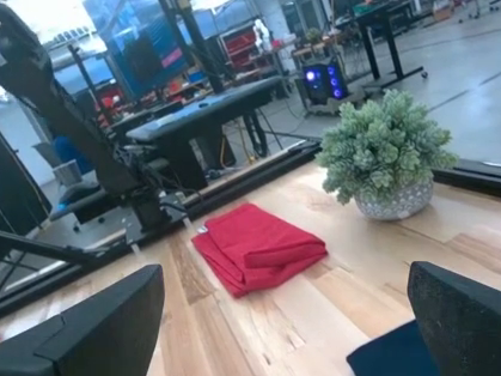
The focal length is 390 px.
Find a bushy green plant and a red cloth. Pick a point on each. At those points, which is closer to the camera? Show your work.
Bushy green plant: pixel (383, 152), depth ~ 40.1 cm
Red cloth: pixel (252, 260), depth ~ 46.1 cm
Depths: 40.1 < 46.1
Closer to the camera: bushy green plant
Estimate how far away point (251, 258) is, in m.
0.461
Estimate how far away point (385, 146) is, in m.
0.400
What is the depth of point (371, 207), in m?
0.457
